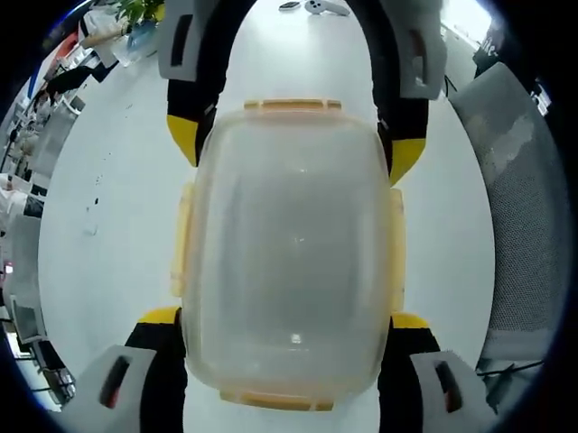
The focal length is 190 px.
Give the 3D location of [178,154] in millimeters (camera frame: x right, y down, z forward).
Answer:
(-126, -80, 187)

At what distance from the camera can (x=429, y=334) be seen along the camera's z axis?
0.191ft

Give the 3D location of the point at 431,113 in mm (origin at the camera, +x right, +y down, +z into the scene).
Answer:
(207, -158, 180)

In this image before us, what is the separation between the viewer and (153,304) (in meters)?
0.154

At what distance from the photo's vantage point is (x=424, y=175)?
0.161 m

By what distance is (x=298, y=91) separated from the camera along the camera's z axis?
194 mm

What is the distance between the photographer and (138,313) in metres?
0.152

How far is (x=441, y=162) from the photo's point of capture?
0.163 metres

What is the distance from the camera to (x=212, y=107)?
0.084 metres

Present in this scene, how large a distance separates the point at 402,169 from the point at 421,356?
0.094 m

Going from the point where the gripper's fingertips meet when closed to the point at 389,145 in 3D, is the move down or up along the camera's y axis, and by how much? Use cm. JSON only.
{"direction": "up", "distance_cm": 8.8}

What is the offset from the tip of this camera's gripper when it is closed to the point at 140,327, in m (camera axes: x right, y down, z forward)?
(-0.066, -0.001, -0.065)

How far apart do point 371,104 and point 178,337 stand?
280 millimetres

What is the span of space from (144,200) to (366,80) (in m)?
0.329

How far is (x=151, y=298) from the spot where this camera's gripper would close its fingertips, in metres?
0.148

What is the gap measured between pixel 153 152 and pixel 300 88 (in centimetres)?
20.4

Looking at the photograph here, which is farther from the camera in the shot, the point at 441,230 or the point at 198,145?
the point at 441,230

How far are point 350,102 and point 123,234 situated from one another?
322 millimetres

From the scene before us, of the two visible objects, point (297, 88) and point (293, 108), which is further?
point (297, 88)

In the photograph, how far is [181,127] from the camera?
8.0 cm

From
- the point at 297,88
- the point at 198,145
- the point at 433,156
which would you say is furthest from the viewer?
the point at 297,88

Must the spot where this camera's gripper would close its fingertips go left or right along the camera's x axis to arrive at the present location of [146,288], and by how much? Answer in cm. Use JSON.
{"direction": "left", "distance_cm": 14.9}

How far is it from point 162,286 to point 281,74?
29.8 cm

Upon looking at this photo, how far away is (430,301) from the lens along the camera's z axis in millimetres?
135

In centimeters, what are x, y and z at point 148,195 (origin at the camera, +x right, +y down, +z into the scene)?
(-16.1, -3.3, 18.0)

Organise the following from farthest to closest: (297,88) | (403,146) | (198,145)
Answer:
(297,88), (198,145), (403,146)

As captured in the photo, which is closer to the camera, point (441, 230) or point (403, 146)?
point (403, 146)
